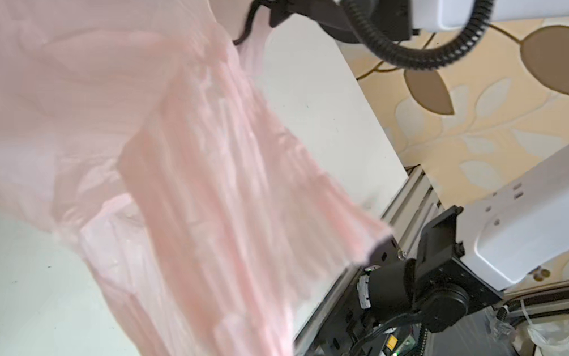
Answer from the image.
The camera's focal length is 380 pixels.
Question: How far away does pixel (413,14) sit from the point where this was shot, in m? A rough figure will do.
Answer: 0.21 meters.

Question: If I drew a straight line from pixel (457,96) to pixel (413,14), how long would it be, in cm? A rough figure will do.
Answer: 44 centimeters.

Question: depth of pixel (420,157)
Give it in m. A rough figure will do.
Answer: 0.67 meters.

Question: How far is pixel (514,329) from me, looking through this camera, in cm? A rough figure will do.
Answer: 66 centimeters.

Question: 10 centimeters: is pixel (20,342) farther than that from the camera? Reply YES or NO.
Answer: YES.

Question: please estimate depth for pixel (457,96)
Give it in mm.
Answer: 602 millimeters.

